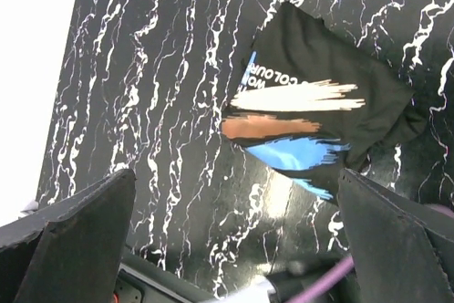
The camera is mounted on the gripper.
what depth is the black t-shirt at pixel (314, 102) at
A) 286 millimetres
B) 489 millimetres
Answer: B)
Test item: indicate whether the black t-shirt is located left or right of the gripper.
A) left
B) right
Answer: B)
